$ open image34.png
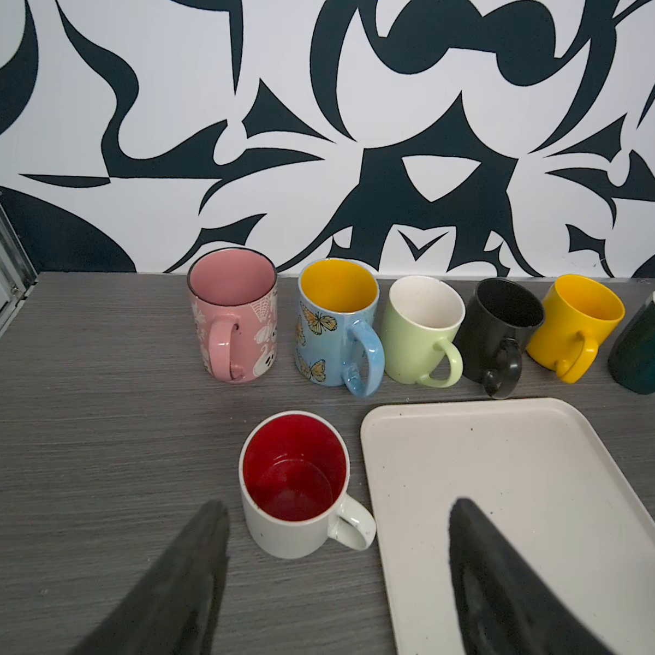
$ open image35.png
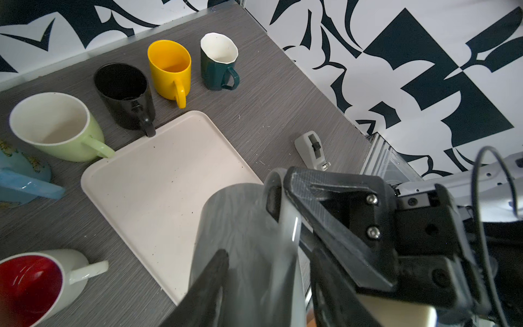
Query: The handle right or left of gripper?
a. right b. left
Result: b. left
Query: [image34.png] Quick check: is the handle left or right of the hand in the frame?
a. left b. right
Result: b. right
